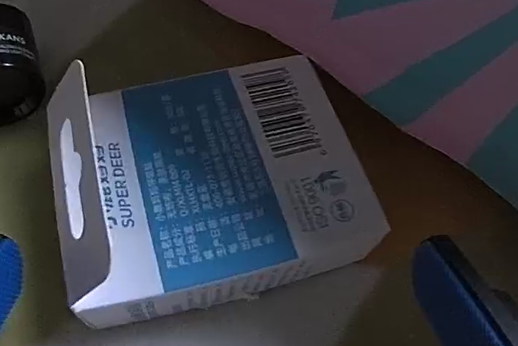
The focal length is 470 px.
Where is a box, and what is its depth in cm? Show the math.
Pixel: (211, 187)
Endpoints: (55, 199), (357, 159)
Size in the image = √((357 - 55)² + (199 - 159)²) = 305 px
True size ≈ 8.4 cm
Depth = focal length × true size / size in the image = 470 × 8.4 / 305 = 12.9 cm
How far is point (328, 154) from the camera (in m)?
0.130
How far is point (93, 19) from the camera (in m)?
0.185
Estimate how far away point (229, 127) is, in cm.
13.5
